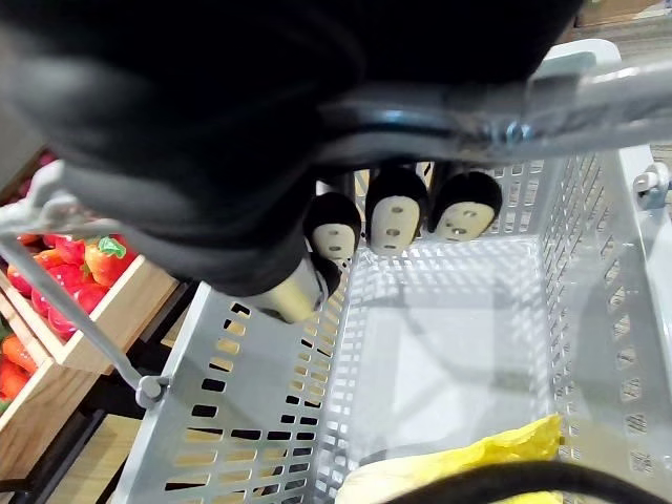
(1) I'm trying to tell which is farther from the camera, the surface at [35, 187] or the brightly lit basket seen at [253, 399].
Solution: The brightly lit basket seen at [253, 399]
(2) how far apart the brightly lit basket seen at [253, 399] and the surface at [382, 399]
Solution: Roughly 14.2 cm
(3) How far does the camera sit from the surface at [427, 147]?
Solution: Roughly 6.7 cm
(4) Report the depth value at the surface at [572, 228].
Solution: Roughly 22.8 cm
